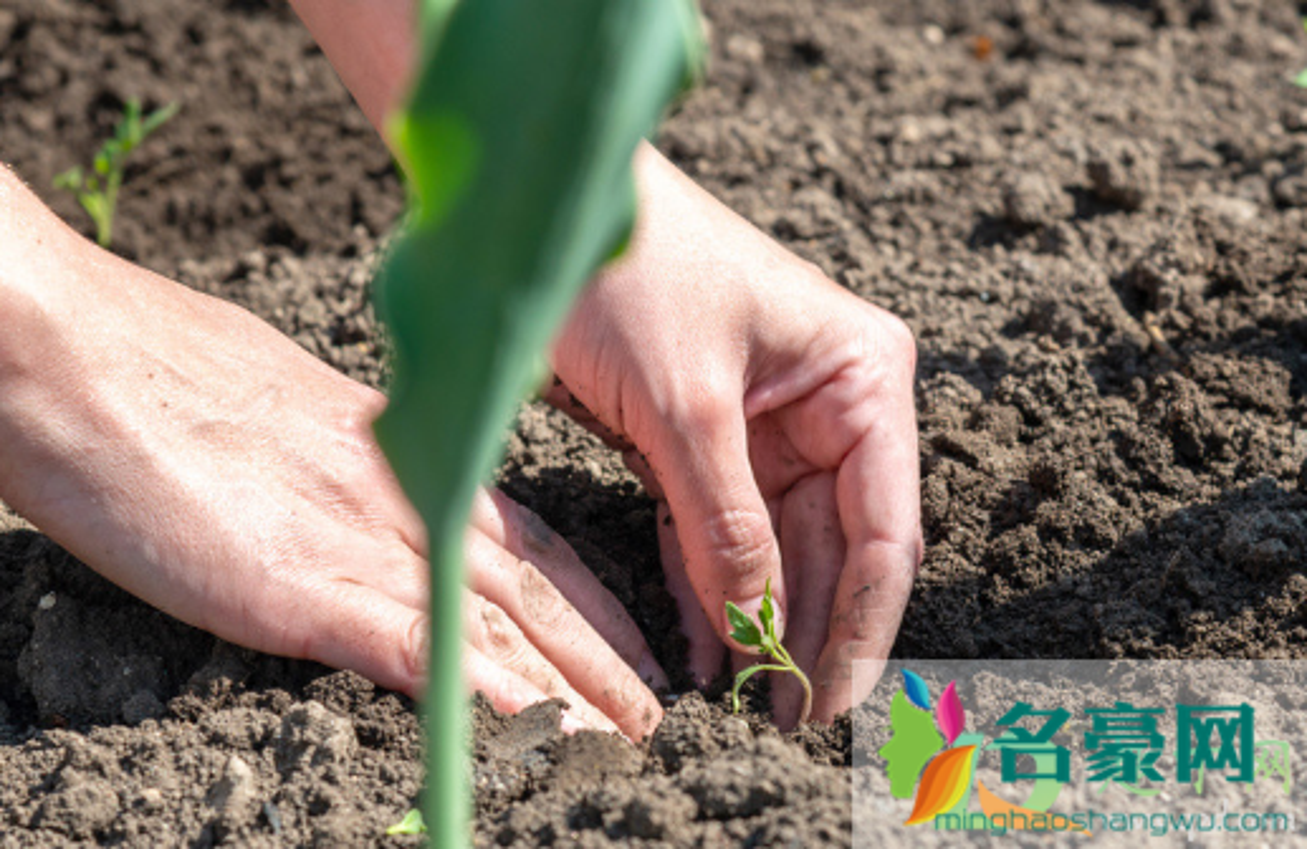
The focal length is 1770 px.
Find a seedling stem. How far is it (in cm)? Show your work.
Pixel: (767, 648)
Edges: (729, 602), (800, 723)
Span in the image = sqrt((800 - 729)^2 + (723 - 602)^2) = 140 px
True span: about 3.8 cm
Depth = focal length * true span / span in the image = 1770 * 3.8 / 140 = 48.0 cm
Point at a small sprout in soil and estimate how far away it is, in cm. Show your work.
Pixel: (112, 168)
Edges: (87, 210), (168, 104)
Span in the image = sqrt((168 - 87)^2 + (210 - 104)^2) = 133 px
True span: about 5.1 cm
Depth = focal length * true span / span in the image = 1770 * 5.1 / 133 = 67.9 cm
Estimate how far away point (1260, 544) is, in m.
0.501
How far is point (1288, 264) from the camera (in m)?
0.606
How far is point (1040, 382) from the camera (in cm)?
56.9
